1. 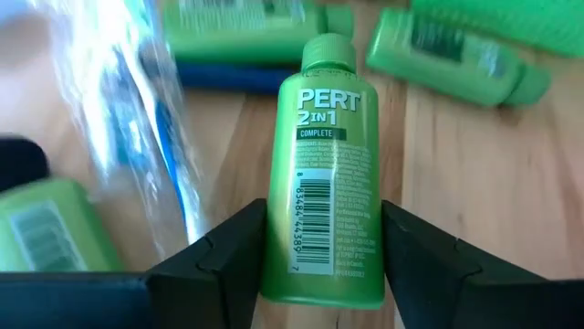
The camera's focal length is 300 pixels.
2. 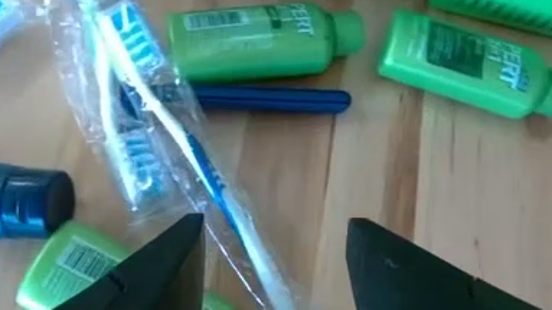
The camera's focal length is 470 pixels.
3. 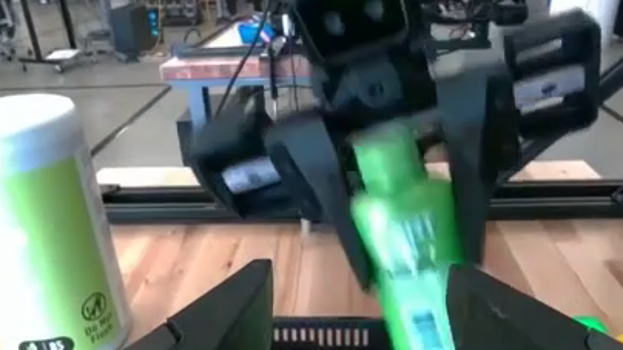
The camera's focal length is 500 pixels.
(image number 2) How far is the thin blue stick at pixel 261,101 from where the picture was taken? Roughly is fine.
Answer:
23 cm
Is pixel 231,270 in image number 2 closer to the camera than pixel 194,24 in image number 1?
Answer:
no
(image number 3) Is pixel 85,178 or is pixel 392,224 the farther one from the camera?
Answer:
pixel 85,178
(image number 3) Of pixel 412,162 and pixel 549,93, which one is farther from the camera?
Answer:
pixel 549,93
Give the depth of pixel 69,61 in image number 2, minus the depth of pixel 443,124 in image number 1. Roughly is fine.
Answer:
6 cm
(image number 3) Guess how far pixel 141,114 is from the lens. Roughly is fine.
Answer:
394 cm
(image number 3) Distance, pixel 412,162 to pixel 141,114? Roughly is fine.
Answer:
403 cm
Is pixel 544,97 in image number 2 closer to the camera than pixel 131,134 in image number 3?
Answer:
yes
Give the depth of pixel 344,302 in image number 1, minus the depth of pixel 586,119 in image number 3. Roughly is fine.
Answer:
-15 cm
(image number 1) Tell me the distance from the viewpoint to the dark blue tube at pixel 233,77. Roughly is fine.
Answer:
14 cm
